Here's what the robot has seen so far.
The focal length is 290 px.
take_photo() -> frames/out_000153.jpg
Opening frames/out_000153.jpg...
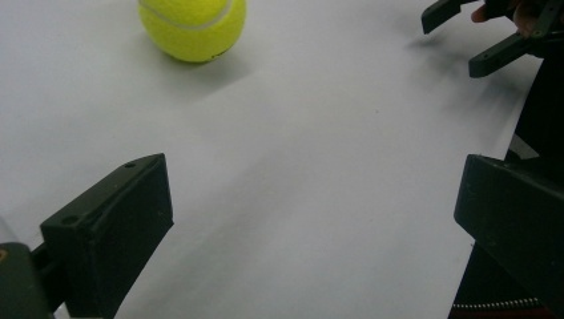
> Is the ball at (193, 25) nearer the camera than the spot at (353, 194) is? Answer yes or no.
Yes
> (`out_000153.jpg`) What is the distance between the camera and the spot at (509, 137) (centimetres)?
I'd estimate 28.2 cm.
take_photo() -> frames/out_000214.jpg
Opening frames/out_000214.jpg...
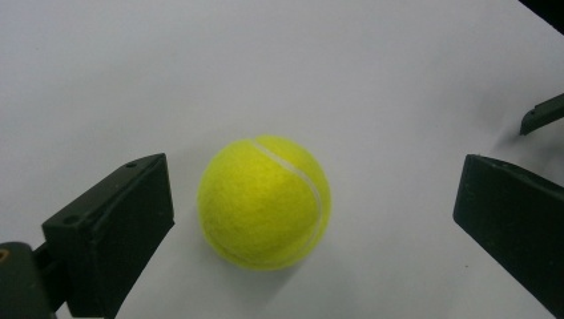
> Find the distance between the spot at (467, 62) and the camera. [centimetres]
28.9 cm.
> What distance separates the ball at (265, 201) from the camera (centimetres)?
I'd say 11.8 cm.
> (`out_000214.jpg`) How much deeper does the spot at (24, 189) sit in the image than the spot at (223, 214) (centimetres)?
Something like 3.4 cm.
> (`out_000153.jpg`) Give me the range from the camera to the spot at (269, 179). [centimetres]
Roughly 17.8 cm.
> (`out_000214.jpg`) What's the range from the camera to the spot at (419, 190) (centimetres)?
The spot at (419, 190) sits about 21.6 cm away.
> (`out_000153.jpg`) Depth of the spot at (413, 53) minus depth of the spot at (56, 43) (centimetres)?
Roughly 12.1 cm farther from the camera.
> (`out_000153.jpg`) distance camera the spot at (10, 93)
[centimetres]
15.6 cm from the camera.
